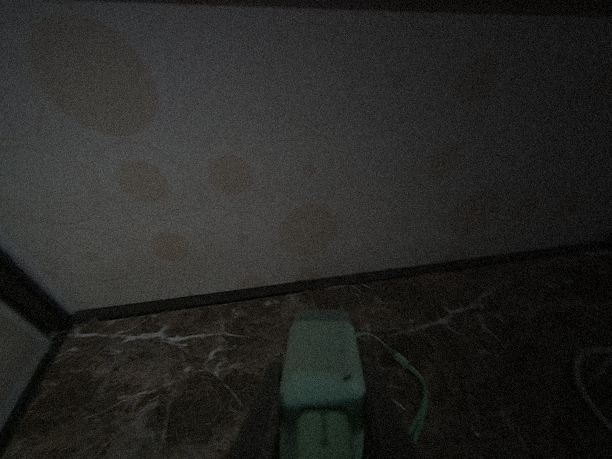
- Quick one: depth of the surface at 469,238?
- 21.0 inches
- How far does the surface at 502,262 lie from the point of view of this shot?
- 20.6 inches
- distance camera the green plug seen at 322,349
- 3.3 inches
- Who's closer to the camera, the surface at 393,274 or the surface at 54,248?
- The surface at 54,248
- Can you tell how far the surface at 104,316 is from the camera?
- 18.0 inches
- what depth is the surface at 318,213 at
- 17.0 inches
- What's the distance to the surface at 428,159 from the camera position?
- 15.7 inches
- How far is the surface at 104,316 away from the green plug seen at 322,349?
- 20.4 inches
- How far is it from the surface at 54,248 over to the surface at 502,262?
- 31.2 inches
